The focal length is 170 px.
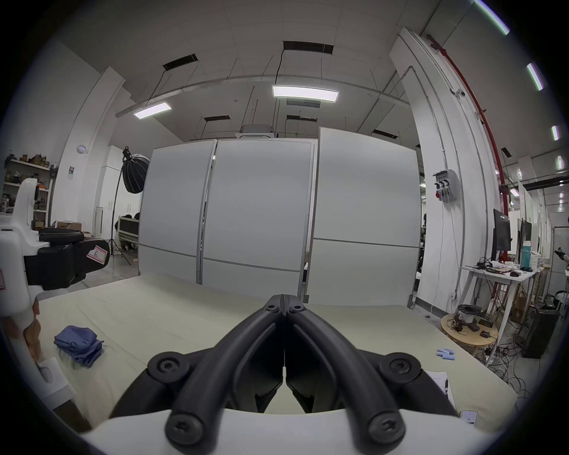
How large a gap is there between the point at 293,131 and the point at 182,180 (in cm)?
681.0

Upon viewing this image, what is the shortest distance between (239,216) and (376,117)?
5880 mm

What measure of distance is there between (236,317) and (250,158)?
1.34m

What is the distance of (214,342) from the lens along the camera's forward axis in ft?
1.71

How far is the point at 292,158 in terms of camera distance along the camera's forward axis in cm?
146.9

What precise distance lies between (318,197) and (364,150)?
2.294 feet

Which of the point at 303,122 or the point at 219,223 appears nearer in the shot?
the point at 219,223

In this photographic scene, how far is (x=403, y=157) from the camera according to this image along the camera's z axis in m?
1.41

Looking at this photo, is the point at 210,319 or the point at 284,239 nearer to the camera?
the point at 210,319

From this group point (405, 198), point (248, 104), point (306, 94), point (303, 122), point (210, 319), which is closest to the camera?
point (210, 319)

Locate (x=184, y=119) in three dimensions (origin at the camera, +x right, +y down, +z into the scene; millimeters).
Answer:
(-4523, -4914, 5757)

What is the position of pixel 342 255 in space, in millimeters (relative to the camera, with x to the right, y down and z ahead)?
(511, 238, 1408)

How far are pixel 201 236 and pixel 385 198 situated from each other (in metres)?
1.80

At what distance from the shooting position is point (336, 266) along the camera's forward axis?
1408 mm

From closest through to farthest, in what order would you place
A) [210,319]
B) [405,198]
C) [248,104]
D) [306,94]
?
[210,319] < [405,198] < [306,94] < [248,104]

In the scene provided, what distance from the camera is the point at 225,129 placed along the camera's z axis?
693.4 cm

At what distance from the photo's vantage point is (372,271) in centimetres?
139.0

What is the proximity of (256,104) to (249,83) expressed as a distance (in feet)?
3.64

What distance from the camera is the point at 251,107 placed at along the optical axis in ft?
17.36

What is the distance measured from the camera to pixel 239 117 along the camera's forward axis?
5.96m

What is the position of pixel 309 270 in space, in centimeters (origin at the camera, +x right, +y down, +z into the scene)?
(21.6, 36.7, 142.2)

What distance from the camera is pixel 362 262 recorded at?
4.583ft
